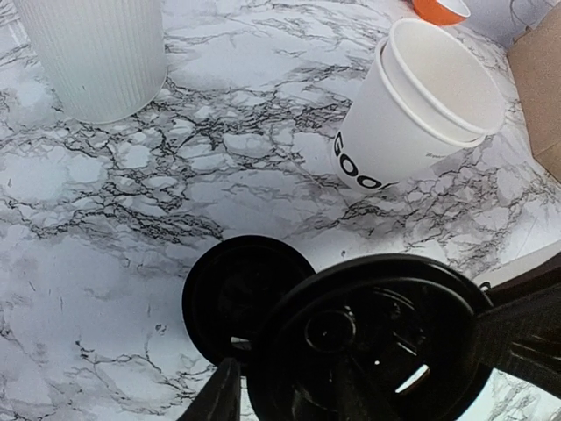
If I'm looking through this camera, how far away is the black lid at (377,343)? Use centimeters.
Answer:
10.0cm
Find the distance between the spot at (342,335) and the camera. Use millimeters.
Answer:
97mm
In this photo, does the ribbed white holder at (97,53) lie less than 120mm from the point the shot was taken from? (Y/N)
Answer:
N
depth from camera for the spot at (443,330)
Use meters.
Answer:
0.093m
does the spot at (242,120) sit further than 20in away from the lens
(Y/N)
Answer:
N
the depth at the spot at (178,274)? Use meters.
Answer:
0.191m
